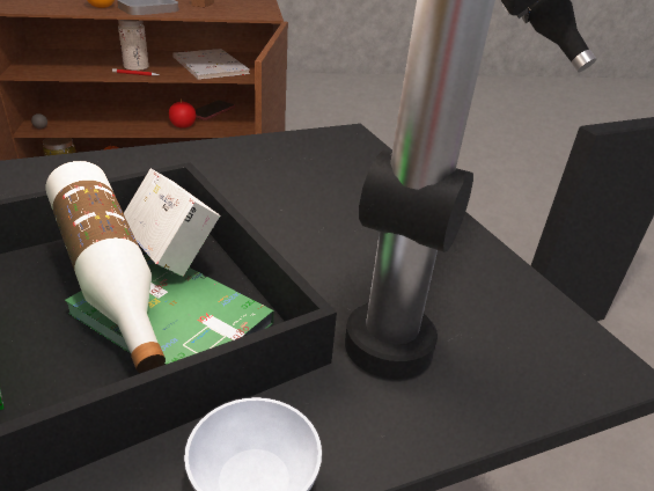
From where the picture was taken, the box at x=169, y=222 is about 67.8 cm away.
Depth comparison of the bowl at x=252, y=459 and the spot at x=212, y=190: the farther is the spot at x=212, y=190.
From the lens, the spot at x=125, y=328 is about 56.7 cm away.
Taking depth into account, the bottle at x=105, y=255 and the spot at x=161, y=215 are 11.8 cm apart.
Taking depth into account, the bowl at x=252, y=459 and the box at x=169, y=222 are 30.7 cm apart.
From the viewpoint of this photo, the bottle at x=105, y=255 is 59.8 cm away.
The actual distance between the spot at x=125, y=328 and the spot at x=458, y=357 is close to 37.2 cm.
